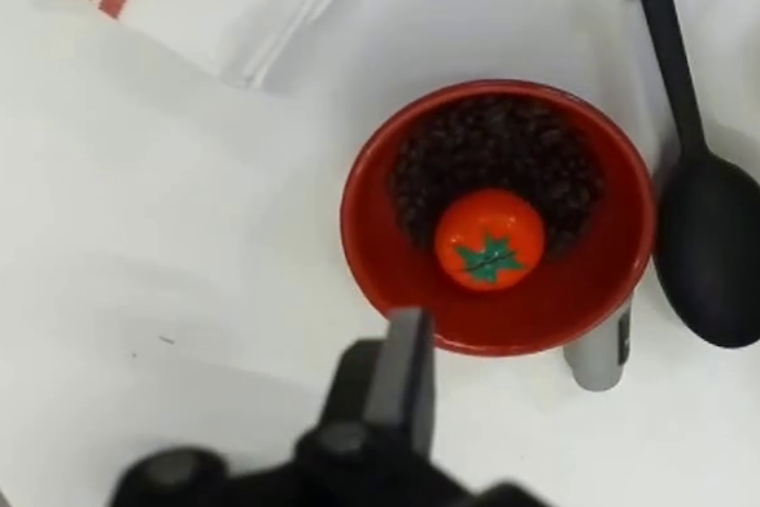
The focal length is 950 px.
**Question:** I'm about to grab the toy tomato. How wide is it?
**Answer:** 6.0 cm.

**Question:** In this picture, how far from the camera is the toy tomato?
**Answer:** 51.4 cm.

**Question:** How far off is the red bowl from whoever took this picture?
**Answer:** 52.4 cm.

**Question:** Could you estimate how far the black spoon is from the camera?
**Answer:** 53.5 cm.

